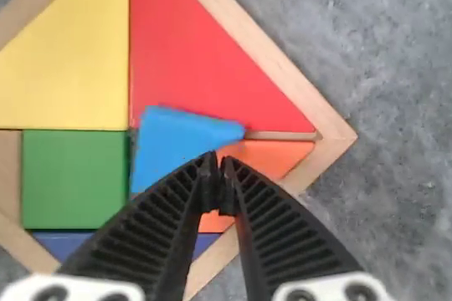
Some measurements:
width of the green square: 36 mm
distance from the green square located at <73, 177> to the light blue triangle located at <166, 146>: 35 mm
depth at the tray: 141 mm
